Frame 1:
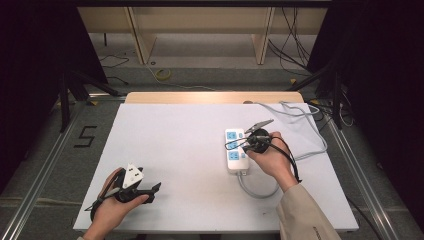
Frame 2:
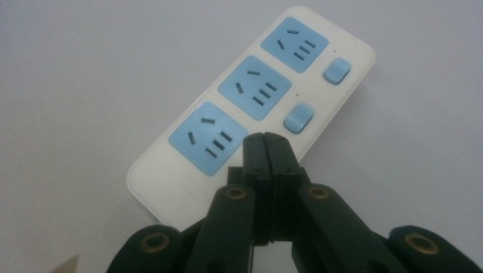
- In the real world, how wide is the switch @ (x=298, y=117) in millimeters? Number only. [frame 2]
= 12
